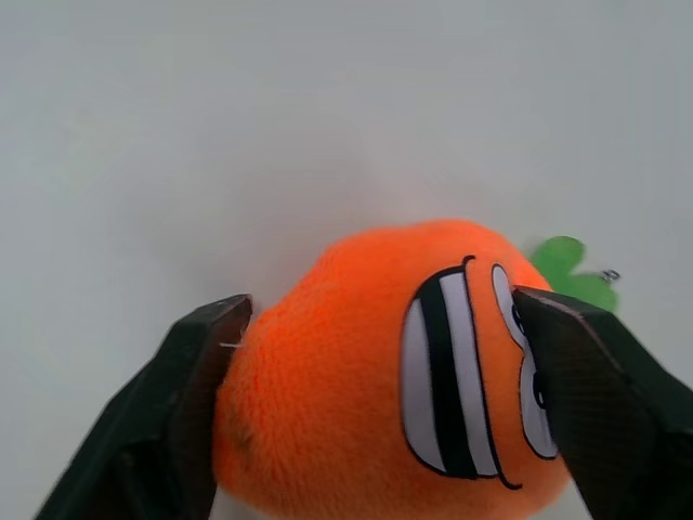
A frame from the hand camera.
**Question:** What's the depth to point 431,378?
A) 1.2 centimetres
B) 8.1 centimetres
C) 4.3 centimetres
D) 2.3 centimetres
**Answer:** B

**Question:** Relative to point 184,401, how far back does point 524,401 sit?
A) 16.6 centimetres
B) 2.3 centimetres
C) 8.6 centimetres
D) 4.4 centimetres
**Answer:** B

**Question:** depth from camera for point 265,351
A) 15.0 centimetres
B) 4.3 centimetres
C) 8.1 centimetres
**Answer:** C

**Question:** What's the range from the camera to point 526,393?
A) 4.2 centimetres
B) 8.6 centimetres
C) 12.3 centimetres
D) 6.0 centimetres
**Answer:** B

**Question:** Looking at this photo, what's the depth of point 301,362?
A) 12.5 centimetres
B) 7.8 centimetres
C) 19.9 centimetres
D) 4.9 centimetres
**Answer:** B

